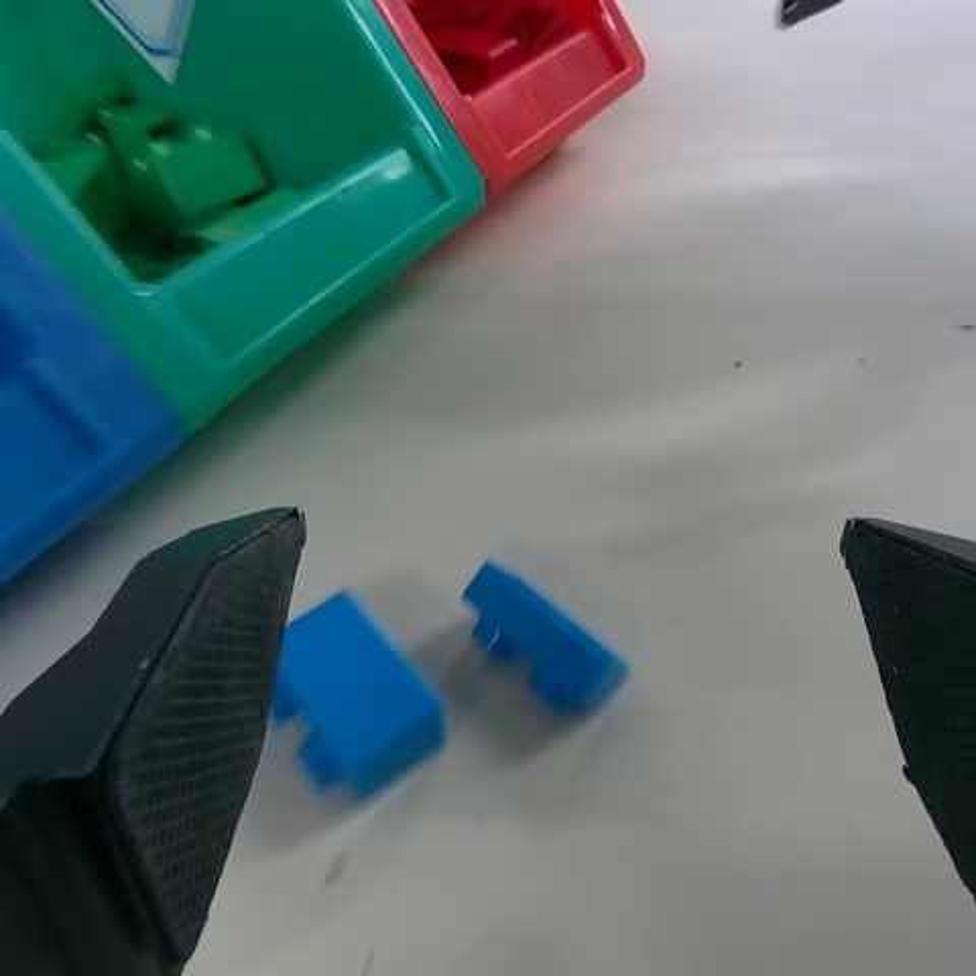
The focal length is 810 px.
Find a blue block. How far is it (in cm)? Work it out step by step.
Pixel: (576, 672)
Edge pixels: (467, 589), (604, 698)
Apparent span = √((604 − 467)² + (698 − 589)²) = 175 px
True span ≈ 3.2 cm
Depth = focal length × true span / apparent span = 810 × 3.2 / 175 = 14.8 cm
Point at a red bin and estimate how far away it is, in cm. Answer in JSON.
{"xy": [517, 72], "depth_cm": 25.0}
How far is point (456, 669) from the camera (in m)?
0.156
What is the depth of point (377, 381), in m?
0.213
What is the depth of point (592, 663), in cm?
14.1
